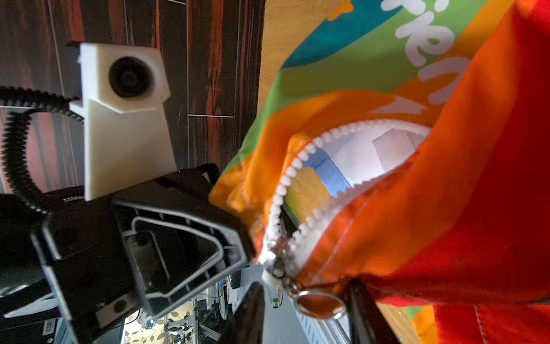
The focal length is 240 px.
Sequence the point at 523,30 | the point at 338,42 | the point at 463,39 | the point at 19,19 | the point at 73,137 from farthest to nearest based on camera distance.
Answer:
the point at 73,137 > the point at 19,19 > the point at 338,42 > the point at 463,39 > the point at 523,30

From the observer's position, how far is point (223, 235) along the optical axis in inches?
4.27

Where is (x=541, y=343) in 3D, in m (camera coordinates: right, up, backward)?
(0.134, -0.081, -0.114)

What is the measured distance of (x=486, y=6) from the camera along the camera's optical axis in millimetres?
101

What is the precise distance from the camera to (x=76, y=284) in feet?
0.434

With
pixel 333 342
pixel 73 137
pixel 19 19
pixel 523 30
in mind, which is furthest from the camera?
pixel 73 137

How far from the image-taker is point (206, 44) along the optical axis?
574mm

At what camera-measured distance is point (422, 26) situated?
12.4 centimetres

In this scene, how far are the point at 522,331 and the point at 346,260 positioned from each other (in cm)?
12.1

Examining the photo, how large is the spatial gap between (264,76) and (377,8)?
41.7 cm

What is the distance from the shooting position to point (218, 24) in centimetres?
56.5

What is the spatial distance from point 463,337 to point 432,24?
0.540 feet

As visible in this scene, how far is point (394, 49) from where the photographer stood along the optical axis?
13.3 centimetres

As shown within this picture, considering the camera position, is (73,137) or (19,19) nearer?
(19,19)

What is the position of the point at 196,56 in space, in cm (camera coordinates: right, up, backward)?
(-17.9, 25.4, -57.6)

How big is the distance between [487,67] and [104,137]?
0.604 feet

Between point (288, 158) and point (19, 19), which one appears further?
point (19, 19)

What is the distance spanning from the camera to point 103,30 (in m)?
0.508

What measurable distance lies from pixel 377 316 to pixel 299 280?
0.029m

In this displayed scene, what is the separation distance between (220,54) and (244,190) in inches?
22.32

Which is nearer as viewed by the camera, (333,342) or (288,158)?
(288,158)

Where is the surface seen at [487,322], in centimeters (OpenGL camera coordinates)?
(11.7, -7.7, -12.7)

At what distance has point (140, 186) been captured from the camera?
141mm
